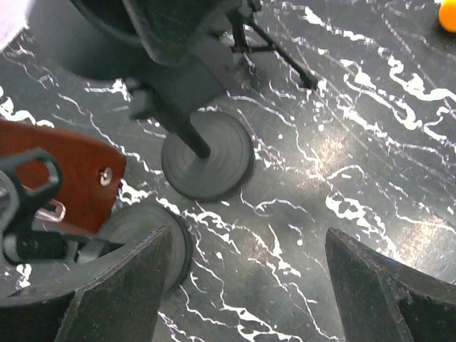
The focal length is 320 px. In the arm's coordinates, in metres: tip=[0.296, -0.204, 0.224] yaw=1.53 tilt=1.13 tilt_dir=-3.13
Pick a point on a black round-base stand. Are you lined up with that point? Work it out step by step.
Black round-base stand: at (208, 177)
Going straight down, the gripper lands at: (271, 260)
Error right in the image ≈ -0.070 m
Error up in the image ≈ 0.092 m
Image right, in the arm's axes = (cos(yaw), sin(yaw)) = (cos(1.53), sin(1.53)) = (0.041, 0.999)
Image up, in the arm's axes = (-sin(yaw), cos(yaw)) = (-0.999, 0.041)
Move = error right · image right + error up · image up = -0.070 · (0.041, 0.999) + 0.092 · (-0.999, 0.041) = (-0.095, -0.066) m
New position = tip + move = (0.296, -0.204) + (-0.095, -0.066) = (0.201, -0.270) m
Distance to move = √((-0.095)² + (-0.066)²) = 0.116 m
Lined up (within 0.02 m)? 0.116 ≥ 0.02, so no
